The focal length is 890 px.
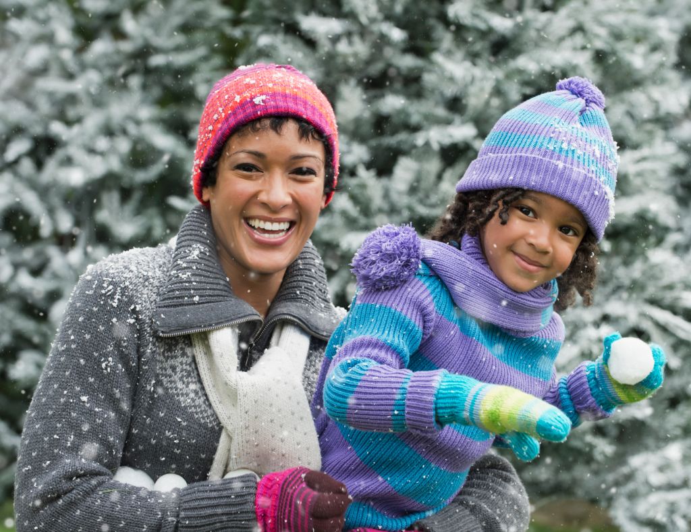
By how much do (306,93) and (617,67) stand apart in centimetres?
270

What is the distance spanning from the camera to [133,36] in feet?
15.7

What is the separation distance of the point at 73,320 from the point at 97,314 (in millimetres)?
63

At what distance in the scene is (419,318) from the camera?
2.10 metres

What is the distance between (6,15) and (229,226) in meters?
3.32

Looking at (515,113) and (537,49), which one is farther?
(537,49)

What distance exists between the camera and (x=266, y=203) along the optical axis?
2.38m

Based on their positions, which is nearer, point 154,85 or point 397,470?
point 397,470

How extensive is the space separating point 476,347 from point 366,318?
302mm

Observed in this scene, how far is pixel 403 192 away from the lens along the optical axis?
4406mm

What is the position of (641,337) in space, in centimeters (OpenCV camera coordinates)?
(160, 39, 482)

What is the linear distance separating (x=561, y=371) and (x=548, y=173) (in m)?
2.42

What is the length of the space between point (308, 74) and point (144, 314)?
248 cm

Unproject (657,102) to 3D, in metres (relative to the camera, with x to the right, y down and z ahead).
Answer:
(1.65, -0.86, 4.71)

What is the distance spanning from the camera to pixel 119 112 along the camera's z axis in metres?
4.75

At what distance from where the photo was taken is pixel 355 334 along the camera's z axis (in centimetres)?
209

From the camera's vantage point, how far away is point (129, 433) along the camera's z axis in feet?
7.56

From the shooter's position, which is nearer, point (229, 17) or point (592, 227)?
point (592, 227)

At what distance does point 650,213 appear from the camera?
458cm

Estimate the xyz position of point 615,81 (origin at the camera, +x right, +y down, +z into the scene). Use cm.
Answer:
(141, -97, 466)

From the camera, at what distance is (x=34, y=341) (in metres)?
4.99
